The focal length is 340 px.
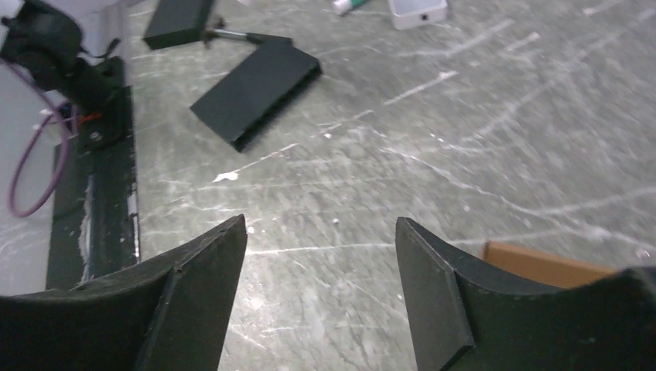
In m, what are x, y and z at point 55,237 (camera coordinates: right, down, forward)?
(-0.353, 0.068, 0.421)

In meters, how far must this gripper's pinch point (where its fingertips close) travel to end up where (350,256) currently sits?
0.190

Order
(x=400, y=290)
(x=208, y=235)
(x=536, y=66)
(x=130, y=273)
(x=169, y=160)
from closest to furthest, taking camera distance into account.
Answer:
(x=130, y=273) < (x=208, y=235) < (x=400, y=290) < (x=536, y=66) < (x=169, y=160)

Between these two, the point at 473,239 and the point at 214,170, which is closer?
the point at 473,239

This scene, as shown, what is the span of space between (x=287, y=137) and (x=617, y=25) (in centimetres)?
41.4

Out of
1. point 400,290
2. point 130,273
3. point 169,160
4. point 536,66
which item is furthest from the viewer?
point 169,160

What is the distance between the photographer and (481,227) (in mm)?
316

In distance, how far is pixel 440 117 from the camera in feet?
1.263

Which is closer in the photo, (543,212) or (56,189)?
(543,212)

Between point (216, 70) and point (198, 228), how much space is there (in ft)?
0.857

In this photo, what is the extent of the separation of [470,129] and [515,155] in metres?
0.054

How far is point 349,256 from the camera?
0.331 meters

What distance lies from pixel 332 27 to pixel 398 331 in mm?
425

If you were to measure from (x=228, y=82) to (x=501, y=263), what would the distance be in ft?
1.292

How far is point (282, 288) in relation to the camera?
330mm

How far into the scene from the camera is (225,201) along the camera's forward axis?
39.5cm

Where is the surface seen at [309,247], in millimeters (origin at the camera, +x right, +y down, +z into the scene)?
(-26, 65, 345)

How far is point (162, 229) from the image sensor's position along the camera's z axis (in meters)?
0.396

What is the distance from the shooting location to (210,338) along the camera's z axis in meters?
0.106

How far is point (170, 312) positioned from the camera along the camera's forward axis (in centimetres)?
8.1

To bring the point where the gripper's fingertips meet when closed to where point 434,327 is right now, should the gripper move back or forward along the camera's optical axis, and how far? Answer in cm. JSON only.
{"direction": "back", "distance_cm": 5.5}

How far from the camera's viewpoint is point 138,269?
0.088 metres

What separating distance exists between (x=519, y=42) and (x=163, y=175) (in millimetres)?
482

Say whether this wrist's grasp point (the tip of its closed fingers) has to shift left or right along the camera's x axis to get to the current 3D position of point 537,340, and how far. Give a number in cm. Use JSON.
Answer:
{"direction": "right", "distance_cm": 3.7}

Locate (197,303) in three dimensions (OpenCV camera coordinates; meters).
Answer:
(-0.040, 0.035, 0.097)

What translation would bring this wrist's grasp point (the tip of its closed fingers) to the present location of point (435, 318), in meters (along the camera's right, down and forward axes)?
(0.034, 0.019, -0.056)

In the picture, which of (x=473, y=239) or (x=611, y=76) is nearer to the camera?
(x=473, y=239)
